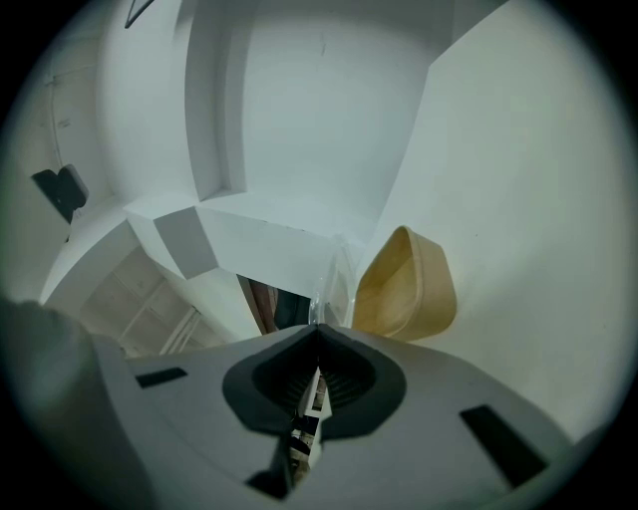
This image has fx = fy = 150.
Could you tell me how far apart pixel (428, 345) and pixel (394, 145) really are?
56.1 cm
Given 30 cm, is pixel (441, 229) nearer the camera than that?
yes
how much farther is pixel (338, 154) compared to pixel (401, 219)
22.1 cm
